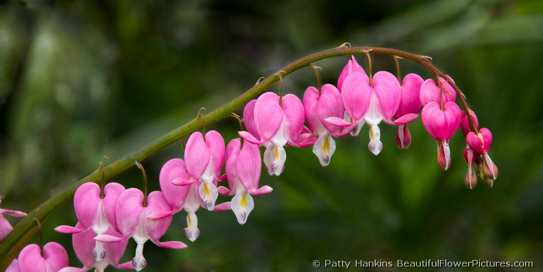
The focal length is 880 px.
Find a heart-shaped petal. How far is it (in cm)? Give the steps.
Pixel: (386, 93)
Opposite edges: (383, 70), (390, 119)
Apparent size = √((390 − 383)² + (119 − 70)²) = 49 px
Physical size ≈ 1.7 cm
Distance from the camera = focal length × physical size / apparent size = 880 × 1.7 / 49 = 30.5 cm
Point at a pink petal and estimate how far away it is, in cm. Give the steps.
Pixel: (232, 163)
Opposite edges: (227, 193), (237, 138)
Apparent size = √((237 − 227)² + (193 − 138)²) = 56 px
Physical size ≈ 2.0 cm
Distance from the camera = focal length × physical size / apparent size = 880 × 2.0 / 56 = 31.4 cm
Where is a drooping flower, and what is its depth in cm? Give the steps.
Pixel: (370, 104)
Opposite edges: (368, 148), (378, 72)
Apparent size = √((378 − 368)² + (148 − 72)²) = 77 px
Physical size ≈ 2.6 cm
Distance from the camera = focal length × physical size / apparent size = 880 × 2.6 / 77 = 29.7 cm
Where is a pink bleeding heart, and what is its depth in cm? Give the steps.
Pixel: (441, 119)
Opposite edges: (421, 118), (460, 120)
Apparent size = √((460 − 421)² + (120 − 118)²) = 39 px
Physical size ≈ 1.3 cm
Distance from the camera = focal length × physical size / apparent size = 880 × 1.3 / 39 = 29.3 cm
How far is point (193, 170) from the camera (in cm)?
30.4
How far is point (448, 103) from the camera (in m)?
0.298
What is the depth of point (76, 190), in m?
0.309
